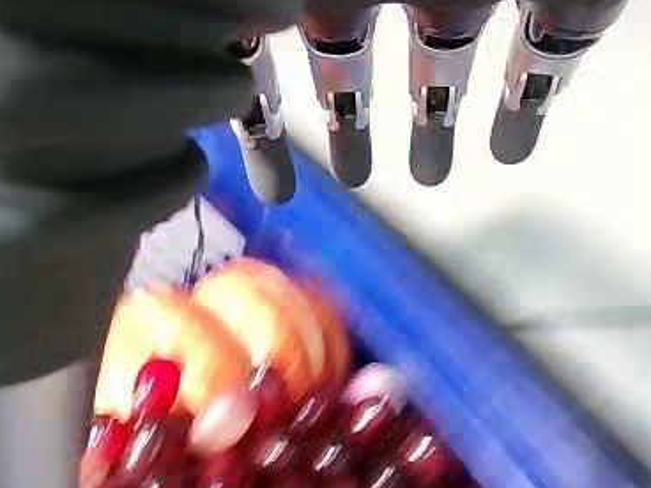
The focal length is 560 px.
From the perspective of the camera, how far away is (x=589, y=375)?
0.551 m

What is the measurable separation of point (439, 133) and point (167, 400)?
0.716 feet

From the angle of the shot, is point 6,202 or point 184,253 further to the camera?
point 184,253

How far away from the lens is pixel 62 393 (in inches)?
2.81

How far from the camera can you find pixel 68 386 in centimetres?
7.1

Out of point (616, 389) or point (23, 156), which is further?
point (616, 389)

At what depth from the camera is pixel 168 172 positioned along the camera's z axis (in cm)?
6.8

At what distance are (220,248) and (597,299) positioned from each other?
40.5 cm

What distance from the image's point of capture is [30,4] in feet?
0.160

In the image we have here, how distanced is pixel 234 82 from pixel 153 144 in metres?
0.012

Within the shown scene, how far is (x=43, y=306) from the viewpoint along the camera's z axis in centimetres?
6.3

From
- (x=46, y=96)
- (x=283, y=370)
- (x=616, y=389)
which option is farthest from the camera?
(x=616, y=389)

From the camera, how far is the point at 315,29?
0.422ft

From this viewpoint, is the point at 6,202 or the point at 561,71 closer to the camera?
the point at 6,202

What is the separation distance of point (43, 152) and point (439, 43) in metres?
0.104

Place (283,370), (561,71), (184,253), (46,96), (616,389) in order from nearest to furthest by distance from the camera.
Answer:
(46,96)
(561,71)
(283,370)
(184,253)
(616,389)

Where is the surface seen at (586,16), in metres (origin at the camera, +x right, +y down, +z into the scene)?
(0.046, -0.040, 0.102)

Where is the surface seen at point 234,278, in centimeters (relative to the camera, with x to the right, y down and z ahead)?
(-6.1, 2.4, 38.6)

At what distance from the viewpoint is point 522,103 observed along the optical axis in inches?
6.00

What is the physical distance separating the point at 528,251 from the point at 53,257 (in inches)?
25.85

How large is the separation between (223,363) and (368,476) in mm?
106

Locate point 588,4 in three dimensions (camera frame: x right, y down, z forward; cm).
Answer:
(4.3, -3.9, 9.6)

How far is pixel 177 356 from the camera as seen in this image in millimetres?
330
